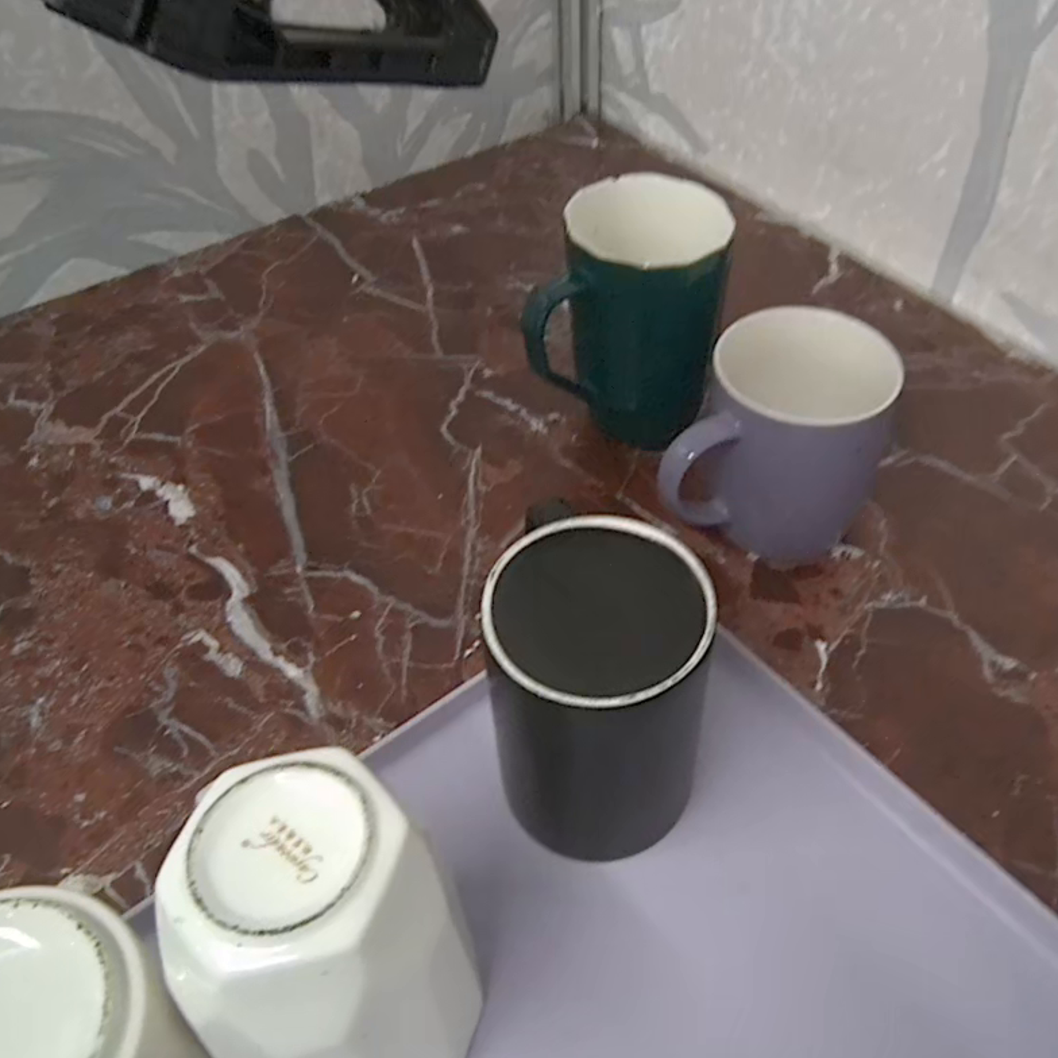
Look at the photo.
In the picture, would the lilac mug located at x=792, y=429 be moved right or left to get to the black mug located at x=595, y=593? left
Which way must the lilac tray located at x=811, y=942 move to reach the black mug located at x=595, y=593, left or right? left
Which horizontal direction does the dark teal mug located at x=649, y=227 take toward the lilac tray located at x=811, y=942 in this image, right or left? right
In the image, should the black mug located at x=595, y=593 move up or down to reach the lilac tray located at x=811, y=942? down
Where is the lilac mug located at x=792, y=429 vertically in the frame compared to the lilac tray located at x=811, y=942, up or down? up
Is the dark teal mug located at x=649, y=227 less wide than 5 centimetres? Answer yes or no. no
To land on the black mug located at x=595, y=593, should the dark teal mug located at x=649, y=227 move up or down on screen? down
